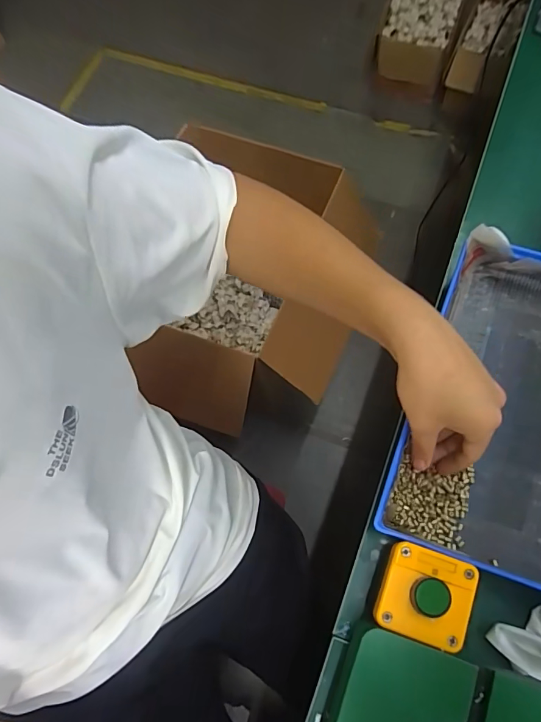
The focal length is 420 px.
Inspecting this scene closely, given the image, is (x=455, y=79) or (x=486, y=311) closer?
(x=486, y=311)

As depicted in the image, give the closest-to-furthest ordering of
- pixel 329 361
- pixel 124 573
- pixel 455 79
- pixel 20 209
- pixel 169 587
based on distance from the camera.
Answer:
1. pixel 20 209
2. pixel 124 573
3. pixel 169 587
4. pixel 329 361
5. pixel 455 79

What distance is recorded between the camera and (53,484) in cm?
27.8

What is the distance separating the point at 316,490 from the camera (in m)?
1.151

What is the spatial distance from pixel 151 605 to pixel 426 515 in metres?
0.302

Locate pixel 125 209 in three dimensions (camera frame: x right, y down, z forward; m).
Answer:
(-0.085, -0.084, 0.290)

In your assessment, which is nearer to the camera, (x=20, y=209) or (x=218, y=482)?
(x=20, y=209)

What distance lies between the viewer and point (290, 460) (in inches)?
47.30

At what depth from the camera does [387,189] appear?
1718 millimetres

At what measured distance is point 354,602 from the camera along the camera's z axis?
340 mm

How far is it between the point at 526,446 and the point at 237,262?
319mm

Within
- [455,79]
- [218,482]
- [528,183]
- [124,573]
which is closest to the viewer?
[124,573]

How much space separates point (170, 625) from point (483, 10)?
2.054 meters

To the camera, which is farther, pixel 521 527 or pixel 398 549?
pixel 521 527

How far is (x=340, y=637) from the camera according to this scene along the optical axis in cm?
32.8

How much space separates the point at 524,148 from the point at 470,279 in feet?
1.057

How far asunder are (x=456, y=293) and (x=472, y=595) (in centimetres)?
30.9

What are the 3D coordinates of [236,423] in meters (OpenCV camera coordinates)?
(-0.069, 0.154, 0.940)

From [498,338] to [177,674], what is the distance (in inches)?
21.73

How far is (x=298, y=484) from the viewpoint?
116.6 centimetres

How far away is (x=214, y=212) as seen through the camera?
374 mm

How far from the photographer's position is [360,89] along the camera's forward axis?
1853mm

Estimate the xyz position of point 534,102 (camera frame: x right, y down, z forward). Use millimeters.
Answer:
(388, -359, 659)
